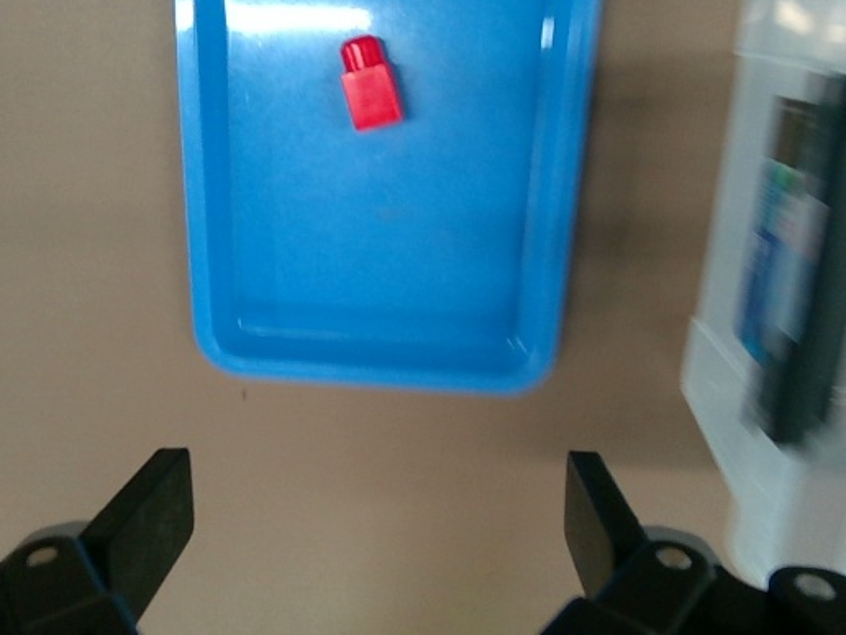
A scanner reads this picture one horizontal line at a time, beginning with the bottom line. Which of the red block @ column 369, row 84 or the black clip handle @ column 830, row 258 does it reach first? the black clip handle
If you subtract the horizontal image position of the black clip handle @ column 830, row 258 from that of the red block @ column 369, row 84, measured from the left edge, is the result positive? no
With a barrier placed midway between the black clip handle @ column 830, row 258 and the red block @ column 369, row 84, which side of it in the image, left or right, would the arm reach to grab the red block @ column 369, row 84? left
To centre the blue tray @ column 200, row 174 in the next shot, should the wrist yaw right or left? left
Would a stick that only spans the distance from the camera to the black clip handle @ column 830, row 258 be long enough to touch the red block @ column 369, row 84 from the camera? no
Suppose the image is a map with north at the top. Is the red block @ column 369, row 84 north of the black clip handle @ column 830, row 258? yes
